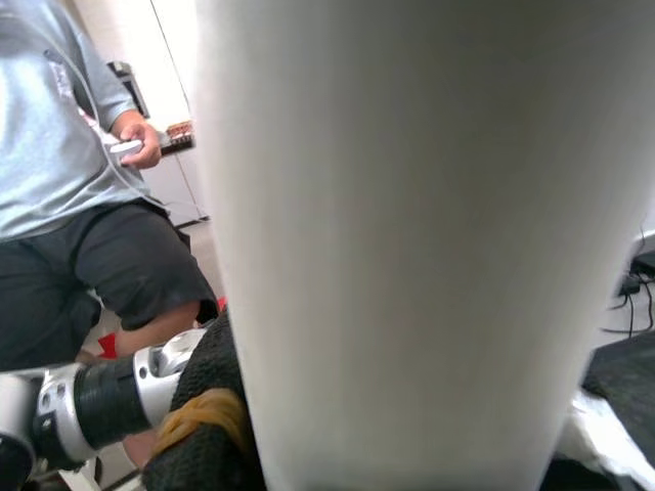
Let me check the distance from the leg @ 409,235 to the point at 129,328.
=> 89.7 cm
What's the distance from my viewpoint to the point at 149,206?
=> 97.6 cm
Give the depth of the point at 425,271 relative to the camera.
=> 4.9 cm
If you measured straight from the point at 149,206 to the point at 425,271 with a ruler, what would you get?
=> 102.9 cm
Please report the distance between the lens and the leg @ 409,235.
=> 4.7 cm
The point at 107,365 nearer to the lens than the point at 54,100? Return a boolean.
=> true
